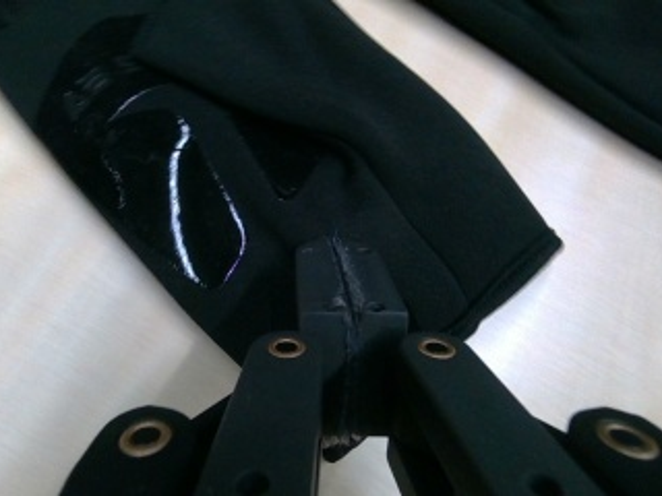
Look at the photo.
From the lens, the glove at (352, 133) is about 12 centimeters away.
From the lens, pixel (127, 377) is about 10 centimeters away.
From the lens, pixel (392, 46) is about 15 centimeters away.
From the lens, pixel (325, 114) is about 12 centimeters away.
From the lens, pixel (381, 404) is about 8 centimeters away.
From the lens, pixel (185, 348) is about 10 centimeters away.
